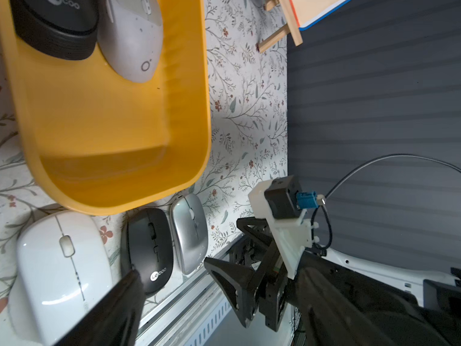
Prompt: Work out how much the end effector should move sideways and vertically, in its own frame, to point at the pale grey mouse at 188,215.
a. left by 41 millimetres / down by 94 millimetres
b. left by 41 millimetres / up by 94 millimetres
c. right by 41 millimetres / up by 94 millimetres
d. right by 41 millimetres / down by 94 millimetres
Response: a

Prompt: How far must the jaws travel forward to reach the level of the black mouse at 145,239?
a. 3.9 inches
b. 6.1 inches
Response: a

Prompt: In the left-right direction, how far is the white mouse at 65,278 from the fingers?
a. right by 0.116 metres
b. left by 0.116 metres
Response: b

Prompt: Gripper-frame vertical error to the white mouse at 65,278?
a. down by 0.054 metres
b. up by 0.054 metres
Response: a

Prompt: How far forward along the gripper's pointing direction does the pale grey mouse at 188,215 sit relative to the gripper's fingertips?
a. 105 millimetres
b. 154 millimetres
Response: b

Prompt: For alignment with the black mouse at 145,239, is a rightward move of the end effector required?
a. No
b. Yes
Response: a

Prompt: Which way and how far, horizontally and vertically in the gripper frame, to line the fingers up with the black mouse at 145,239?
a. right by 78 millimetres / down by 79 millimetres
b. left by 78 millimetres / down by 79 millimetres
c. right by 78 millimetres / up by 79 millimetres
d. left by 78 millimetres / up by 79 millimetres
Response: b

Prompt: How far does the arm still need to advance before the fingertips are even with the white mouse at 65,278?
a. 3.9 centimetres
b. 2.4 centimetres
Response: a

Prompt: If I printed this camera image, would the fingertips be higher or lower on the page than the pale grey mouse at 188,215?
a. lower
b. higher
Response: a

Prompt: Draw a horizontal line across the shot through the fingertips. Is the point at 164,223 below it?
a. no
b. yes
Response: a

